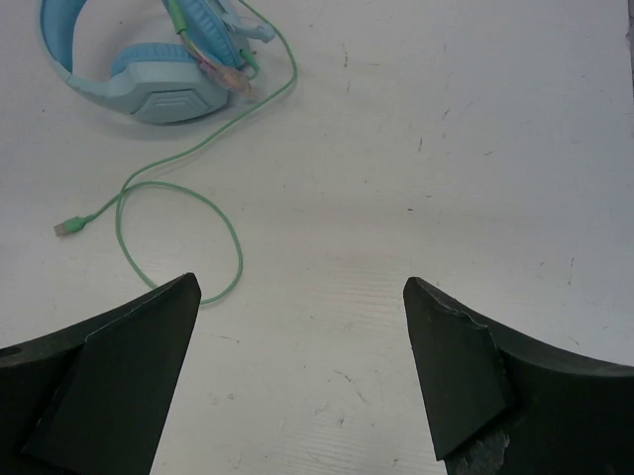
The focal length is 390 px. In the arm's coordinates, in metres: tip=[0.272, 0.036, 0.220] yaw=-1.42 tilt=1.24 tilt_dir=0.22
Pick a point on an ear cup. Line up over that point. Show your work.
Ear cup: at (144, 51)
Going straight down, the gripper lands at: (354, 340)
Gap right in the image ≈ -0.180 m
Gap up in the image ≈ 0.255 m
Image right, in the arm's axes = (cos(yaw), sin(yaw)) = (cos(-1.42), sin(-1.42)) = (0.150, -0.989)
Image up, in the arm's axes = (-sin(yaw), cos(yaw)) = (0.989, 0.150)
Move = gap right × image right + gap up × image up = -0.180 × (0.150, -0.989) + 0.255 × (0.989, 0.150) = (0.225, 0.216) m
Goal = tip + move = (0.272, 0.036) + (0.225, 0.216) = (0.497, 0.252) m
Length of the move = √(0.225² + 0.216²) = 0.312 m
Already lined up (within 0.02 m)? 0.312 ≥ 0.02, so no
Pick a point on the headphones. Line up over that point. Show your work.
Headphones: at (159, 84)
Going straight down, the gripper lands at: (354, 340)
Gap right in the image ≈ -0.170 m
Gap up in the image ≈ 0.229 m
Image right, in the arm's axes = (cos(yaw), sin(yaw)) = (cos(-1.42), sin(-1.42)) = (0.150, -0.989)
Image up, in the arm's axes = (-sin(yaw), cos(yaw)) = (0.989, 0.150)
Move = gap right × image right + gap up × image up = -0.170 × (0.150, -0.989) + 0.229 × (0.989, 0.150) = (0.201, 0.202) m
Goal = tip + move = (0.272, 0.036) + (0.201, 0.202) = (0.473, 0.238) m
Length of the move = √(0.201² + 0.202²) = 0.285 m
Already lined up (within 0.02 m)? 0.285 ≥ 0.02, so no
